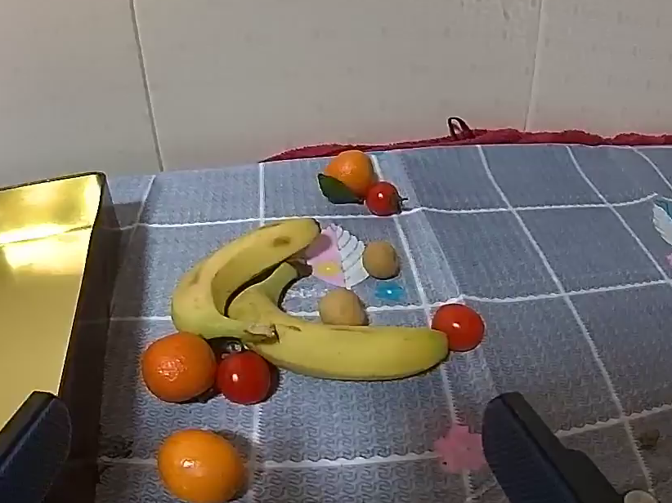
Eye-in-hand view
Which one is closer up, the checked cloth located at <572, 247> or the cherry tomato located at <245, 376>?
cherry tomato

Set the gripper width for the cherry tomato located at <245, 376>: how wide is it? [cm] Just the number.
3.1

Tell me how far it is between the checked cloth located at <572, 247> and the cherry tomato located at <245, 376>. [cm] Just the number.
27.5

